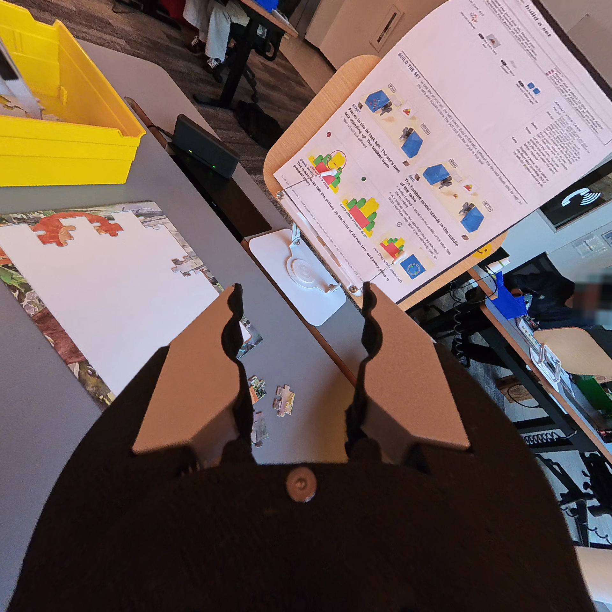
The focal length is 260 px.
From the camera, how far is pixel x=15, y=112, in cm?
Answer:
Approximately 36.6cm.
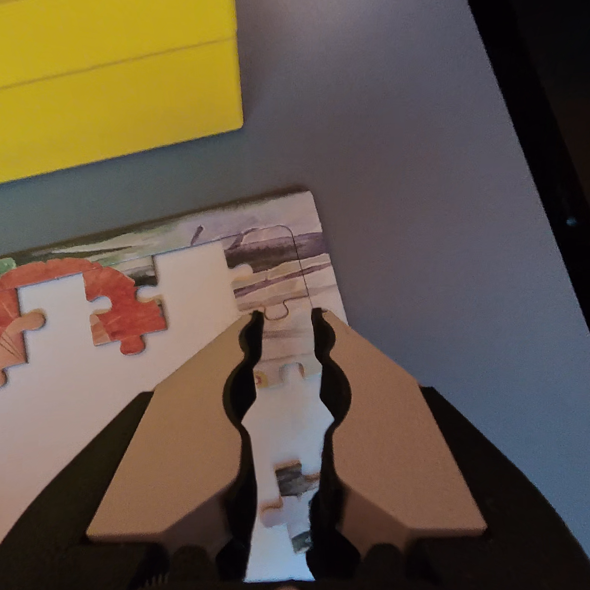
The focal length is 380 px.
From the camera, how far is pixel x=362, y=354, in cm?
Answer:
Approximately 10.7cm.
